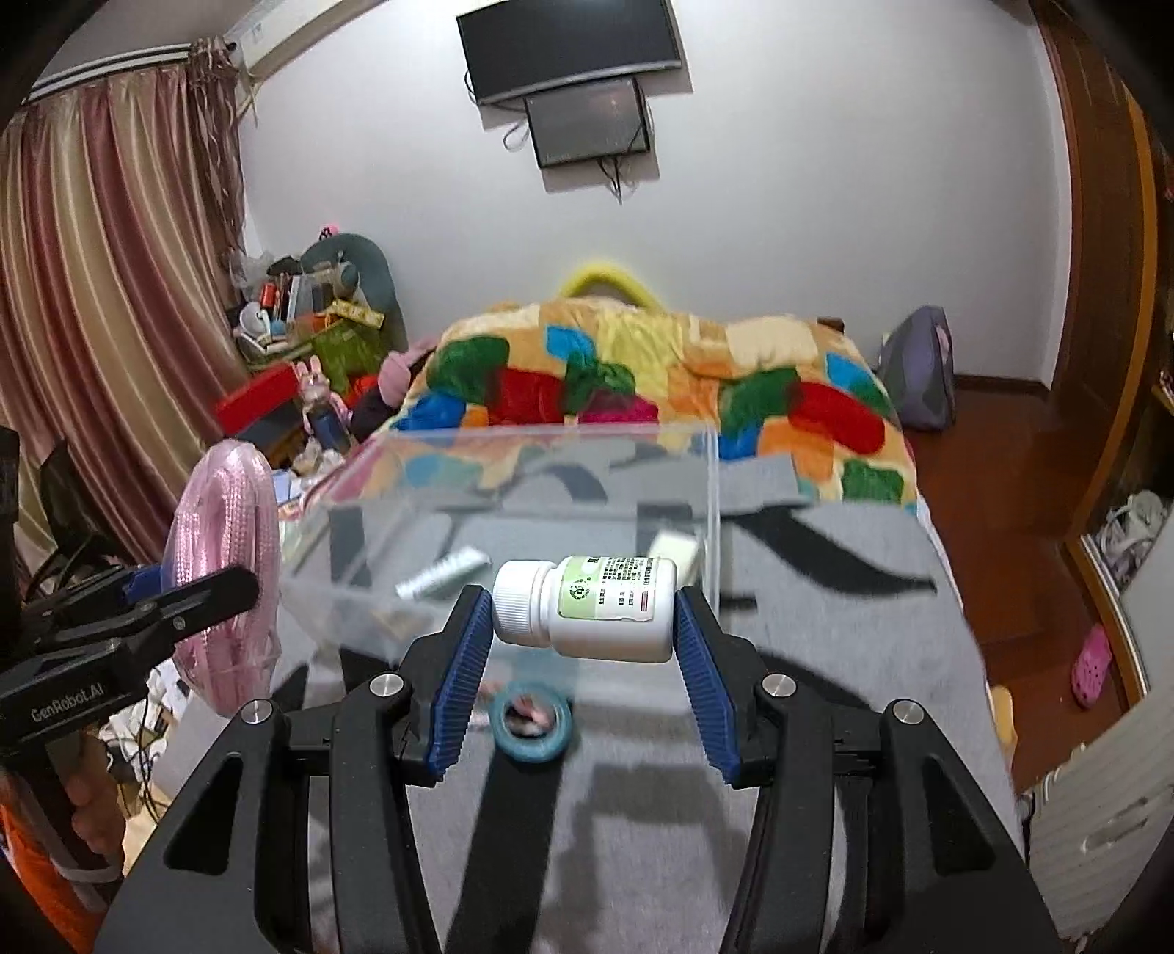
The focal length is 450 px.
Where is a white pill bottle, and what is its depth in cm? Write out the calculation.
Position in the image: (593, 607)
Edges: (581, 657), (585, 556)
Apparent size = sqrt((585 - 581)^2 + (657 - 556)^2) = 101 px
Actual size: about 2.7 cm
Depth = focal length * actual size / apparent size = 450 * 2.7 / 101 = 12.0 cm
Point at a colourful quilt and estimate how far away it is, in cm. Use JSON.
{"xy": [780, 382], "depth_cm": 67.2}
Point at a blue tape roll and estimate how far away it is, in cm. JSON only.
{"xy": [548, 746], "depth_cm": 18.5}
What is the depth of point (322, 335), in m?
1.454
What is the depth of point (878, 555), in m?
0.252
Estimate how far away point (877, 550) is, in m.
0.257
